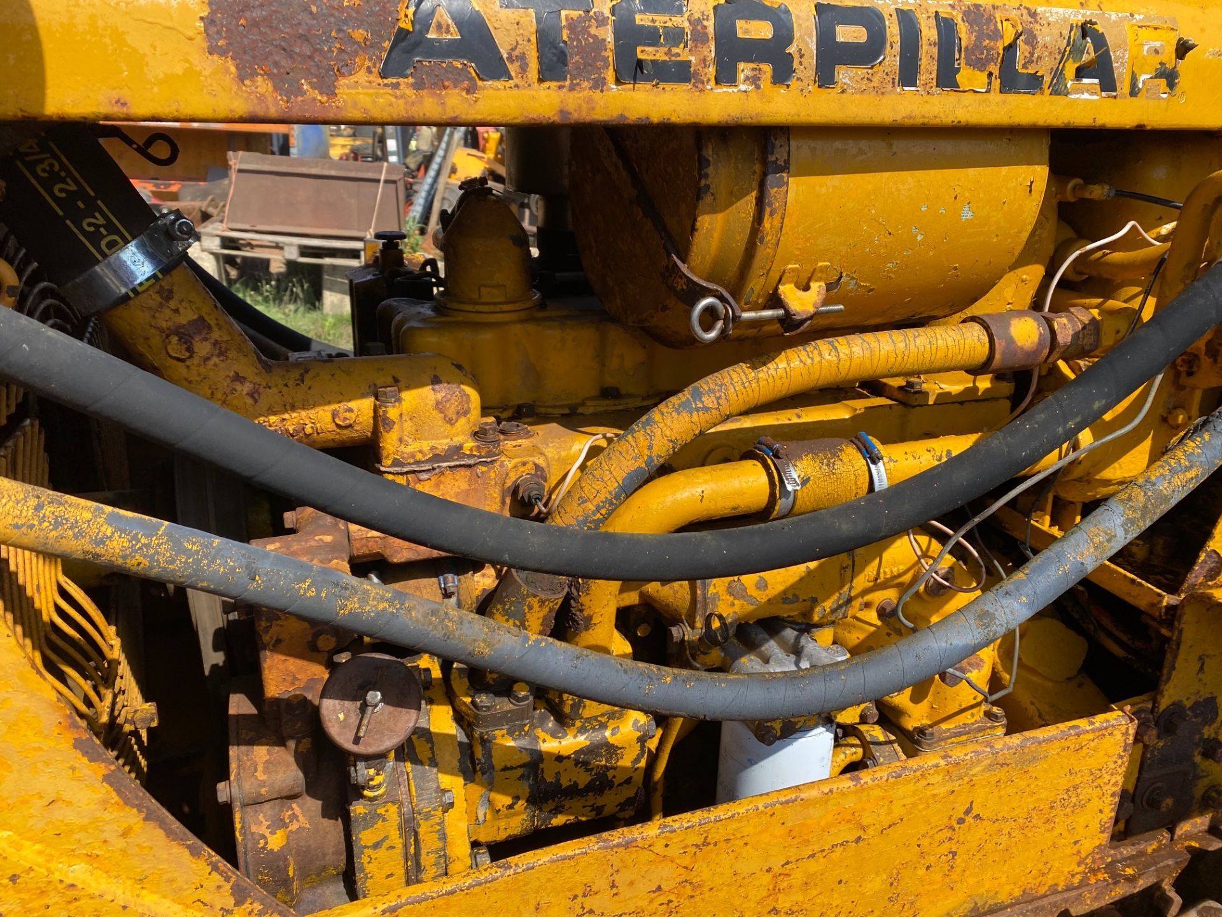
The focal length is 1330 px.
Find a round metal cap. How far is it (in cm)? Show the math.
Location: (370, 704)
Opposite edges: (330, 739), (411, 669)
Span in the image = sqrt((411 - 330)^2 + (739 - 669)^2) = 107 px
Physical span ≈ 7.0 cm
Depth = focal length * physical span / span in the image = 1330 * 7.0 / 107 = 87.0 cm
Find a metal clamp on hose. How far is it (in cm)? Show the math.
Location: (132, 265)
Opposite edges: (74, 305), (193, 224)
Span in the image = sqrt((193 - 74)^2 + (305 - 224)^2) = 144 px
Physical span ≈ 9.4 cm
Depth = focal length * physical span / span in the image = 1330 * 9.4 / 144 = 86.8 cm
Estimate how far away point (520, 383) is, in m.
1.07
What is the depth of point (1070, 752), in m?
1.00
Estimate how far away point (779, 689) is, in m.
0.89
